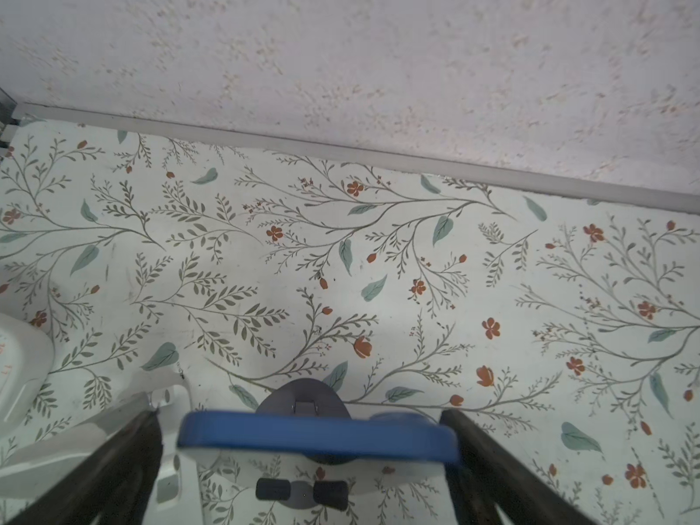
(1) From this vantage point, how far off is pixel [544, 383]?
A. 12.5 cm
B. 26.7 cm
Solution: B
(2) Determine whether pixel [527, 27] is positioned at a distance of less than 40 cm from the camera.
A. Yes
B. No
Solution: A
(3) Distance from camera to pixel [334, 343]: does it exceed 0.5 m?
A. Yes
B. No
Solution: B
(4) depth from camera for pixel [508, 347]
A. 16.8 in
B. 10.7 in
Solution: B
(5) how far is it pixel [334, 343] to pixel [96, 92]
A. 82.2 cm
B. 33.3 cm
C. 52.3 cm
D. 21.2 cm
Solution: B
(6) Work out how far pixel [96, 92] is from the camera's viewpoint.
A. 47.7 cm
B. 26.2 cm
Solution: B
